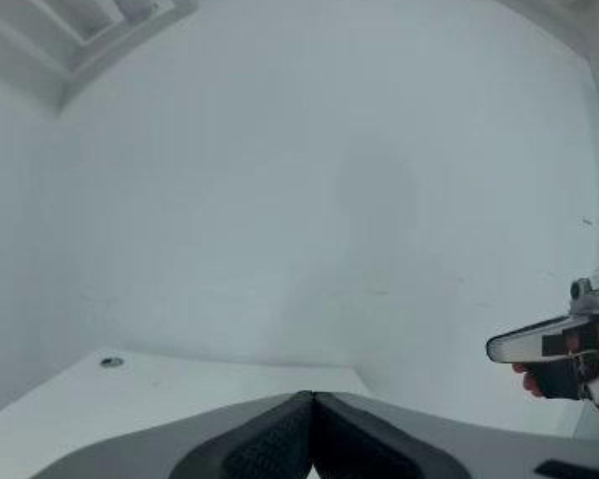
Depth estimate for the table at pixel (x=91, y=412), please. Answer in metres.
That's 0.349 m.
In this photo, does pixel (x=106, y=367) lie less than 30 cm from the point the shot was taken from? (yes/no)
no
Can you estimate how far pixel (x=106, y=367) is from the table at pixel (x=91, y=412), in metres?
Looks like 0.210 m.
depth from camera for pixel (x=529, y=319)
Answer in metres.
About 0.744 m.
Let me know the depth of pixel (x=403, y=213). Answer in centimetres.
Looks like 75.8 cm.
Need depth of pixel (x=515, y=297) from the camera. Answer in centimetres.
74.9 cm.
